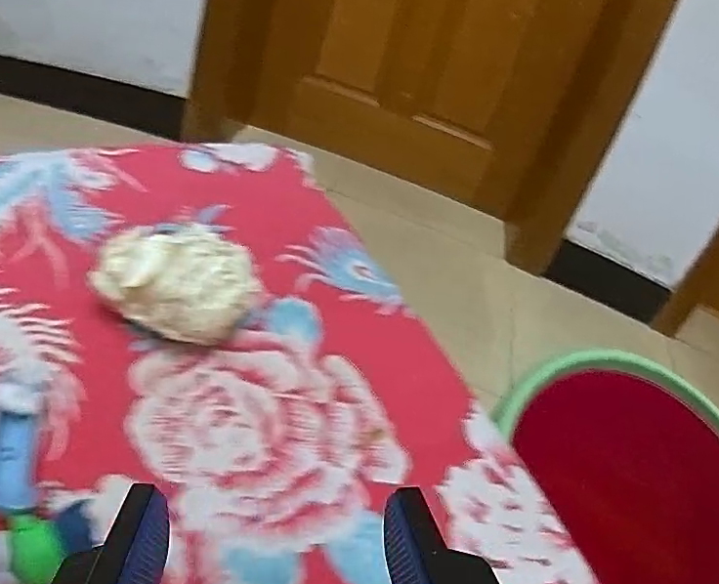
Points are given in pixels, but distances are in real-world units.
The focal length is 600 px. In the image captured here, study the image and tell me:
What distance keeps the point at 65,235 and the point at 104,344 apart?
0.085 m

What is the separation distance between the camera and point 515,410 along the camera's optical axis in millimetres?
345

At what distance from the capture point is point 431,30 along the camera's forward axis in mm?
1425

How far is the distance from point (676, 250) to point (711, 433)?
1.162 meters

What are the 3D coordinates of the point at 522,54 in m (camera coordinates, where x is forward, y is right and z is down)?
(1.410, 0.422, -0.602)

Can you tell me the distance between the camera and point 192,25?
132.4cm

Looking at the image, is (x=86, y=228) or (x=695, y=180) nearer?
(x=86, y=228)

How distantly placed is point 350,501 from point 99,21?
1.505 meters

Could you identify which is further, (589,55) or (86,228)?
(589,55)

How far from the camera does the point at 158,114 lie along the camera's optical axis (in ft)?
4.828

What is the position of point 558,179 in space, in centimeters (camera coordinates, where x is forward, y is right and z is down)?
(135.8, 47.2, -26.9)

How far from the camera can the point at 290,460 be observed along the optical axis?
0.238m

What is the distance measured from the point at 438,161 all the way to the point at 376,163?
171mm

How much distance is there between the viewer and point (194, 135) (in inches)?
58.26

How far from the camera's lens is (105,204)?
0.332m

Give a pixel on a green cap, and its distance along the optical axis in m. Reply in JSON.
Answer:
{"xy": [36, 553], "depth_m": 0.155}

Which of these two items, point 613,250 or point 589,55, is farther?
point 613,250

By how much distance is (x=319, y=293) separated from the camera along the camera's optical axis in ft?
1.067
